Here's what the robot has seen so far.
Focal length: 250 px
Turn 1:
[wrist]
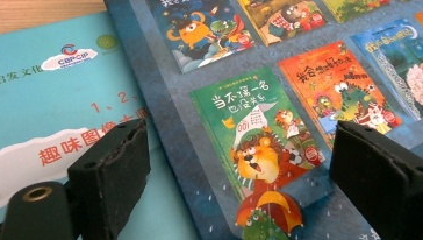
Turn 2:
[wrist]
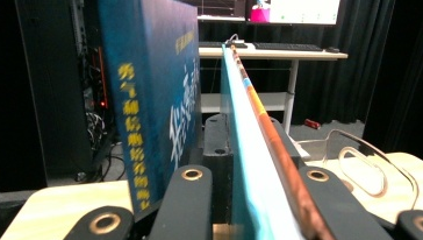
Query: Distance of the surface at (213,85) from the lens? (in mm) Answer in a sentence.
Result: Along the camera's viewing axis, the surface at (213,85) is 1927 mm out.
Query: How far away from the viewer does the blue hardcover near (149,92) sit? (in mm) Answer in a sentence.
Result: The blue hardcover near (149,92) appears at a camera distance of 67 mm.
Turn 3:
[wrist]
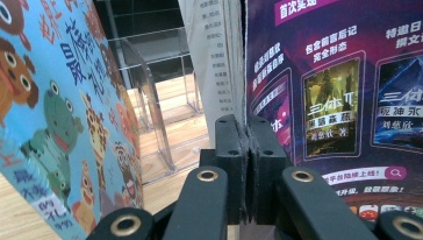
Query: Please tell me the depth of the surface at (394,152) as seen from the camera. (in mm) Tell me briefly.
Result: The depth at the surface at (394,152) is 140 mm.
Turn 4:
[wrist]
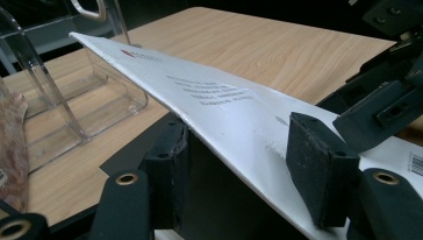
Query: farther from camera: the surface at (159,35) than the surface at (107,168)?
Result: yes
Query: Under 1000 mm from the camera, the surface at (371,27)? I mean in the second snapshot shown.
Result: no
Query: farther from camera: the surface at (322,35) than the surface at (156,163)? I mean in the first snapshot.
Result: yes
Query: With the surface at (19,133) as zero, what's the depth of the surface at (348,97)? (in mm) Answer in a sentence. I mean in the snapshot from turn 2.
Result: Behind the surface at (19,133), at a greater camera distance, sits the surface at (348,97), by 1279 mm.
